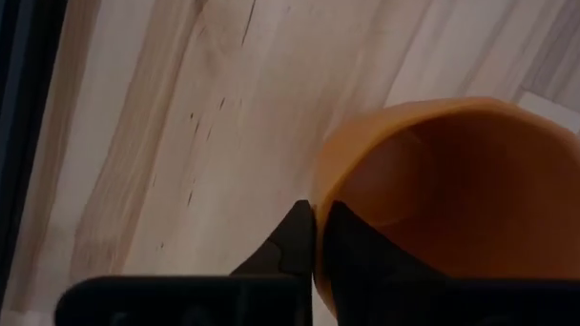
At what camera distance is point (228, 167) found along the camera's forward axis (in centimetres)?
18.4

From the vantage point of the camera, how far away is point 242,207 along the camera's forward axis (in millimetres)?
189

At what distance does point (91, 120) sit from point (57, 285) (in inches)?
4.49

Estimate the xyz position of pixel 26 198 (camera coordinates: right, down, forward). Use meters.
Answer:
(-0.161, 0.022, 0.189)

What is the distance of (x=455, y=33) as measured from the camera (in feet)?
0.542

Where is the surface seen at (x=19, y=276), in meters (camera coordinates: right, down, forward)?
(-0.176, 0.074, 0.201)

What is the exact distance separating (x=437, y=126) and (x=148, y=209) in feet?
0.558

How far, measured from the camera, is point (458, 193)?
0.152 m

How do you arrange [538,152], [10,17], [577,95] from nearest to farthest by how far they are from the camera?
[538,152], [10,17], [577,95]

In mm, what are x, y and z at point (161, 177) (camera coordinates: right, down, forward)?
(-77, 9, 186)

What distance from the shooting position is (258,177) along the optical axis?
7.28 inches

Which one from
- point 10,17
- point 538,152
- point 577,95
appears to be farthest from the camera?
point 577,95

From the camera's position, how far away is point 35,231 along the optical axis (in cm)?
19.4

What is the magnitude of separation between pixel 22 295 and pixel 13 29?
0.548 ft

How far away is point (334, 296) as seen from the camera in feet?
0.298

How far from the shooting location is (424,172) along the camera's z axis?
6.72 inches

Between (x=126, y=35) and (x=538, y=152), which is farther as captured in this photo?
(x=126, y=35)

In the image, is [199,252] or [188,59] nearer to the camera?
[188,59]

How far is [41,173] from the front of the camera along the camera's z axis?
186 mm

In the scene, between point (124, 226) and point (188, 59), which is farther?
point (124, 226)

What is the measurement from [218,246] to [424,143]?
0.450 ft

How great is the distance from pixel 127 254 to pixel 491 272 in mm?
199

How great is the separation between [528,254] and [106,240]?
0.220 meters
